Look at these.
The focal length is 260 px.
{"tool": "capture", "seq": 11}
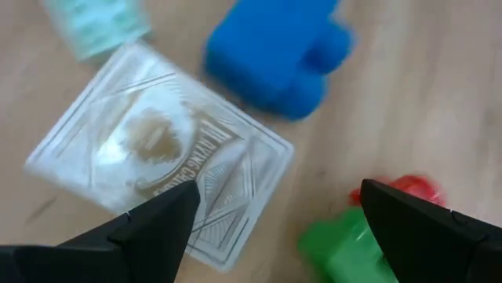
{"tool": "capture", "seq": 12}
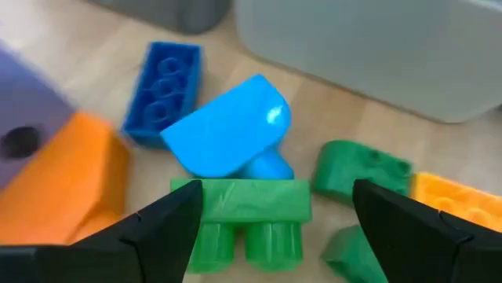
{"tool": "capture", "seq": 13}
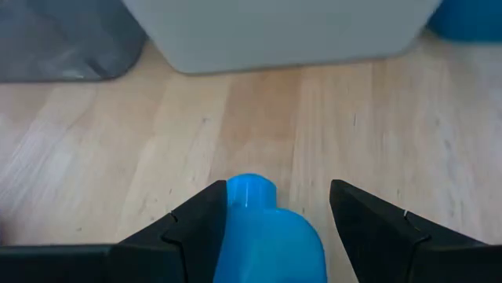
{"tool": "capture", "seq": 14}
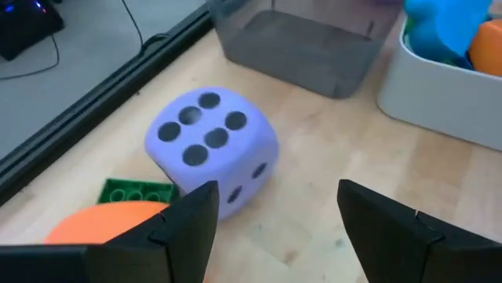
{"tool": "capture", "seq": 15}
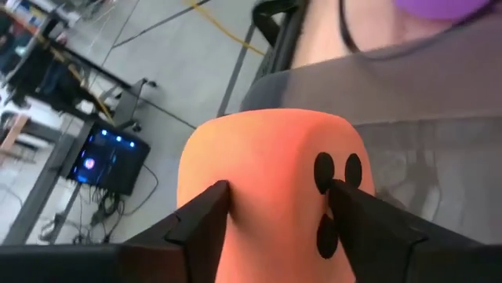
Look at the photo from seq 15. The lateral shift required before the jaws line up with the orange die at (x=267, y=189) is 0.5 cm left.
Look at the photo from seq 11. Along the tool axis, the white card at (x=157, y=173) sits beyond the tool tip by 0.8 cm.
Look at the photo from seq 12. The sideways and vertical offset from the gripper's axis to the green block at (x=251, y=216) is 1.1 cm left and 1.0 cm down.
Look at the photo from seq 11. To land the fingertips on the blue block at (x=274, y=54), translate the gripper 0.0 cm left, 5.4 cm up and 3.3 cm forward.
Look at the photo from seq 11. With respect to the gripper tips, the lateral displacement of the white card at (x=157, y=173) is 5.4 cm left.
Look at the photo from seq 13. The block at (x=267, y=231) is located 1.9 cm from the end effector's fingertips.
